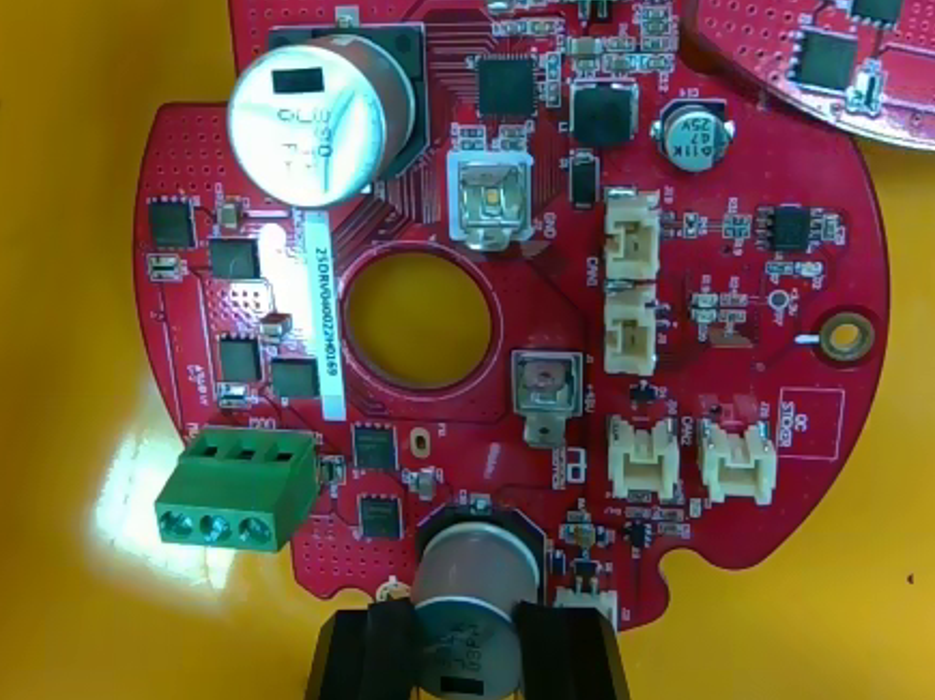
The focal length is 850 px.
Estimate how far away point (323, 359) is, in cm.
11.0
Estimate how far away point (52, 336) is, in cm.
11.3
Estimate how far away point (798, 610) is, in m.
0.121
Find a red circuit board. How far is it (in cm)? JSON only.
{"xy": [755, 355], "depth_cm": 10.5}
